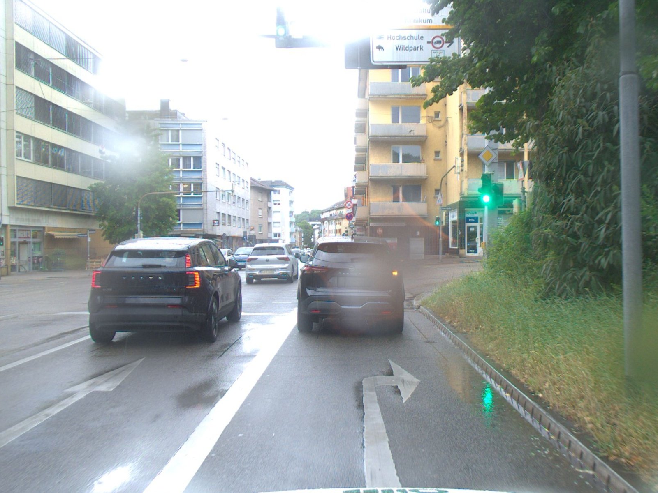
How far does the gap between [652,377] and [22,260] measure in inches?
2055

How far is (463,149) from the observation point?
4450 centimetres

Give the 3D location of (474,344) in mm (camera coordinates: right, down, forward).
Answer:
(2068, 1323, 9338)

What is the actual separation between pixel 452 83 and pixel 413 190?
40.6 metres

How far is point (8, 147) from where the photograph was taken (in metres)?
46.7

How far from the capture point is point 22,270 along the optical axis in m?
50.4

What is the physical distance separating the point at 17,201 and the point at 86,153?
13035 millimetres

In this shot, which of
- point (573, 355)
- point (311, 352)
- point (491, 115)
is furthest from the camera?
point (491, 115)

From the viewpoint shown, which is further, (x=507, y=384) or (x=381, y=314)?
(x=381, y=314)

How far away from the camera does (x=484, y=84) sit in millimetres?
13812

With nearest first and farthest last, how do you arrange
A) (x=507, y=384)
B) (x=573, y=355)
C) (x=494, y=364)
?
(x=573, y=355)
(x=507, y=384)
(x=494, y=364)

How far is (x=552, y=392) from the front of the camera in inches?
238

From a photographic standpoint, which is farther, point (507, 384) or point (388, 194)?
point (388, 194)

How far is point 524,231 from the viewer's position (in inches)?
496

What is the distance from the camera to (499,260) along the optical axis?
13340 mm

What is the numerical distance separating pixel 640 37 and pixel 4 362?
8013mm

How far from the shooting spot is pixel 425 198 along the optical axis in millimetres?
51929

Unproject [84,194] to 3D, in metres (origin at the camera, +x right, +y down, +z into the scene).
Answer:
(-21.14, -4.26, 58.46)

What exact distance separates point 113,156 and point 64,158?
5431 mm

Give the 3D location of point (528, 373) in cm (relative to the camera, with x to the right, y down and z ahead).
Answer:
(197, 119, 647)

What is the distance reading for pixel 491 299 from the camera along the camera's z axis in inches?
453

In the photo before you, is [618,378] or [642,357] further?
[618,378]

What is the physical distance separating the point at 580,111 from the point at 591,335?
3800 mm
